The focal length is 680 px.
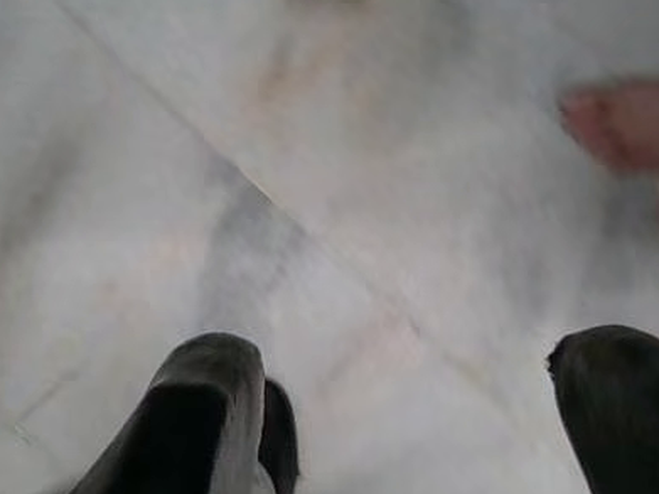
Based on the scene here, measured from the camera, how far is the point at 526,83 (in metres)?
0.694

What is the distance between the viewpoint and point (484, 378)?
25.66 inches

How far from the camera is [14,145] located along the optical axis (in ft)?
2.195

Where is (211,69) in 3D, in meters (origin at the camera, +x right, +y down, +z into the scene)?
(-0.119, -0.177, 0.687)

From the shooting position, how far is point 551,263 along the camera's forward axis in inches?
26.07

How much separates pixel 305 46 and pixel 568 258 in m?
0.335

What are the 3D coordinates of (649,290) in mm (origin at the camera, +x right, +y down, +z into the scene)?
(311, 43, 661)

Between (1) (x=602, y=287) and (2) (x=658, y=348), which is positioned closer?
(2) (x=658, y=348)

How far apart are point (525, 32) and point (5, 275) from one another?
1.873 ft

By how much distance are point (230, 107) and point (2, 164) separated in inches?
9.14

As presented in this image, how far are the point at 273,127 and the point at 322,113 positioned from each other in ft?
0.165

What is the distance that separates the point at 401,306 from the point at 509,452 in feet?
0.568

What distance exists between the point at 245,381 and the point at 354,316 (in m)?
0.569

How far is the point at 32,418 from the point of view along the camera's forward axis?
627mm

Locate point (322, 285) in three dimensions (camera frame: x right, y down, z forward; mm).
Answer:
(-7, 38, 655)

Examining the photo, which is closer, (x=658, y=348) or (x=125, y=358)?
(x=658, y=348)

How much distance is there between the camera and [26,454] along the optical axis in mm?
621

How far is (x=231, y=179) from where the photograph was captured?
26.38 inches

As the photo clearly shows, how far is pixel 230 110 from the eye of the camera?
2.234 ft

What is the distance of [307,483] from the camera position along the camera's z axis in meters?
0.633

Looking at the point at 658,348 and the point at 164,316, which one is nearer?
the point at 658,348
